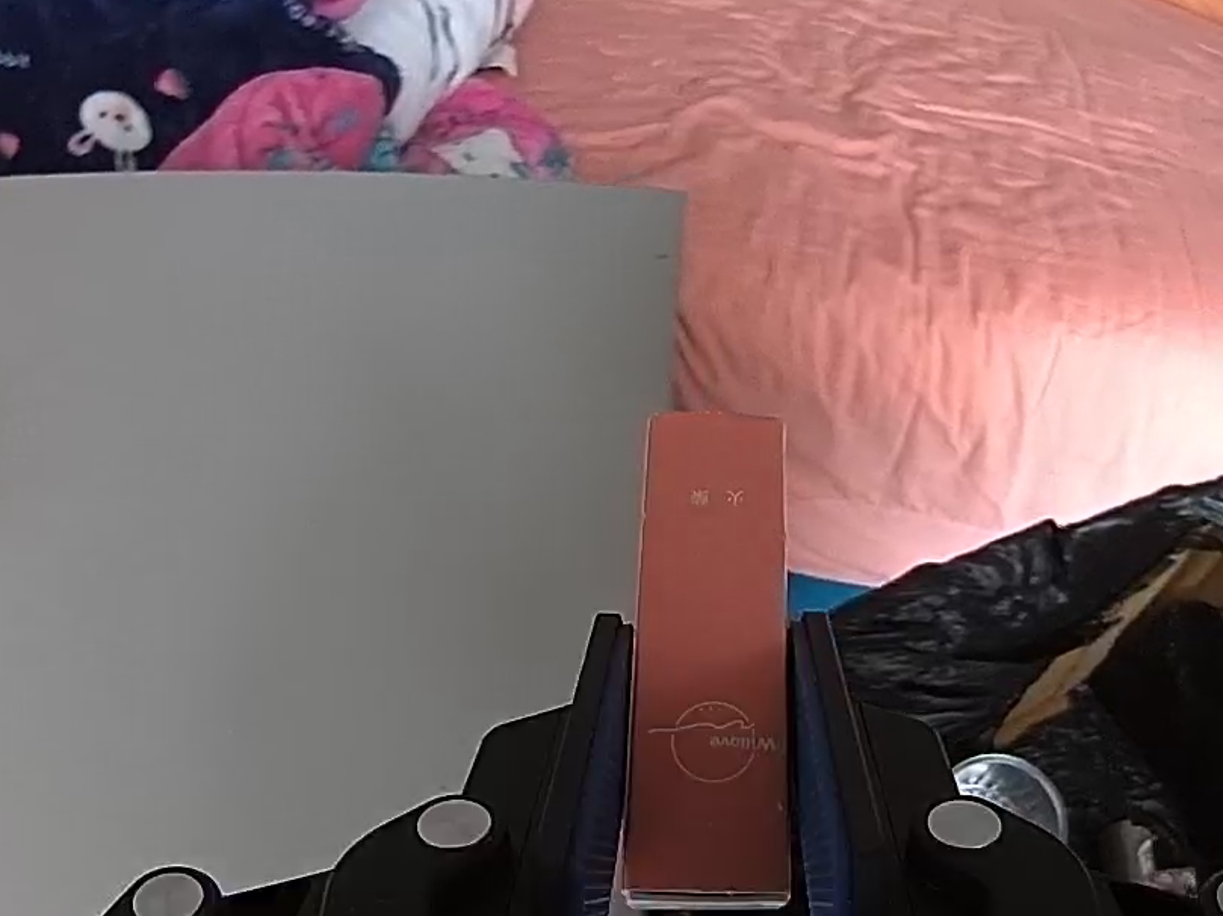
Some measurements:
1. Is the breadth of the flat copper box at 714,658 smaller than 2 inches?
yes
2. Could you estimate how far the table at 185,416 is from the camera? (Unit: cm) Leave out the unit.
25.2
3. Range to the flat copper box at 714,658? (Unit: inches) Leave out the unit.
4.3
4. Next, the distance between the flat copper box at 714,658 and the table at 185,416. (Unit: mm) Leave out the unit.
218
